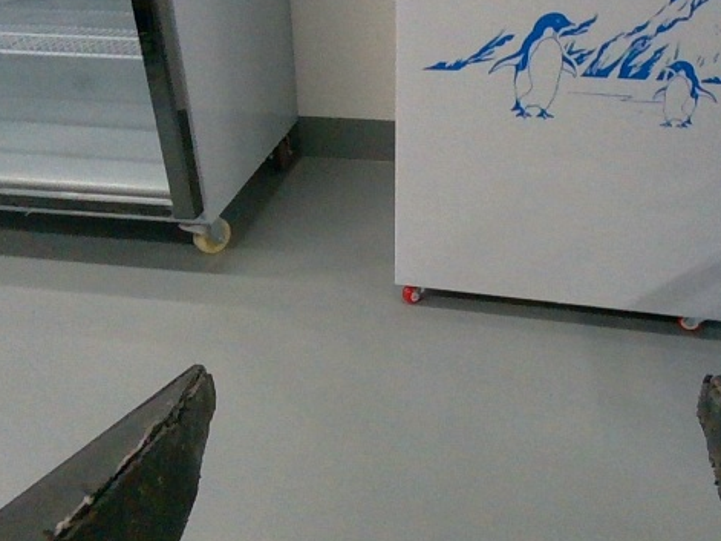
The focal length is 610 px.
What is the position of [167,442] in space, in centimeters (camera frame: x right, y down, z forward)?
(-2.6, 2.3, 8.4)

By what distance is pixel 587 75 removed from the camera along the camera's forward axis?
69.3 cm

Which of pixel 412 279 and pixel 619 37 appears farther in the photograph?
pixel 412 279

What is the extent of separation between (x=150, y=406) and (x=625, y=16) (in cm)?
71.3

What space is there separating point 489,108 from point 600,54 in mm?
141

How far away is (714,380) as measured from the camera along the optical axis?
0.095 meters

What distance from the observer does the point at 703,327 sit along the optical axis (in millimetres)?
886

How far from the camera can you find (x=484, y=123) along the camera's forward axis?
2.475 feet

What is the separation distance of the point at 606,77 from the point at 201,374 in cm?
71.1

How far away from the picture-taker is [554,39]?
0.682 meters

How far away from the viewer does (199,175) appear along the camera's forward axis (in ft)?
3.027

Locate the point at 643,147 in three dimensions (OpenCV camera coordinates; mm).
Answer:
(345, -149, 719)

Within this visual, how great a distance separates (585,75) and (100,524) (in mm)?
734

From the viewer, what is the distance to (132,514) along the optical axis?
0.078m

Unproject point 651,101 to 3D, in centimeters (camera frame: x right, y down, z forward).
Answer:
(34.0, -19.7, 69.0)

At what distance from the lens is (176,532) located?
9.1 centimetres

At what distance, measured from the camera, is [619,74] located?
0.683 meters

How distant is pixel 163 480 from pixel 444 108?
724 millimetres

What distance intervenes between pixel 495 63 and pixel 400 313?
422mm
